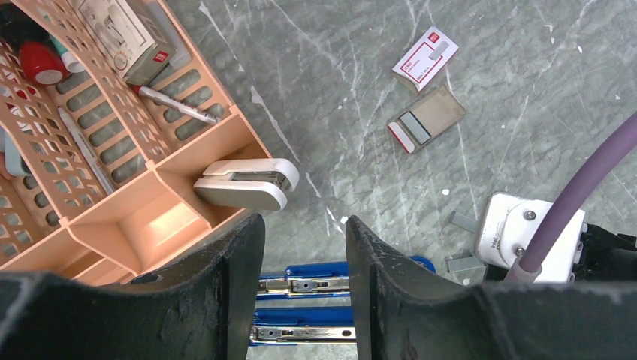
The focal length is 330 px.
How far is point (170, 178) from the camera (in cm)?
27.2
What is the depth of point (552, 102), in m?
0.355
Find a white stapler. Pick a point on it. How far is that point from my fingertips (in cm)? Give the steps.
Where the fingertips would meet: pixel (304, 220), depth ≈ 14.9 cm
White stapler: pixel (240, 183), depth ≈ 27.6 cm
Forward = object depth − fingertip depth = 27.6 − 14.9 = 12.7 cm
Right of the fingertips ≈ -6.0 cm
Down from the fingertips ≈ -1.6 cm
Total distance = √(forward² + right² + down²) = √(12.7² + (-6.0)² + (-1.6)²) = 14.1 cm
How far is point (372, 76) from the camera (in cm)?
35.7
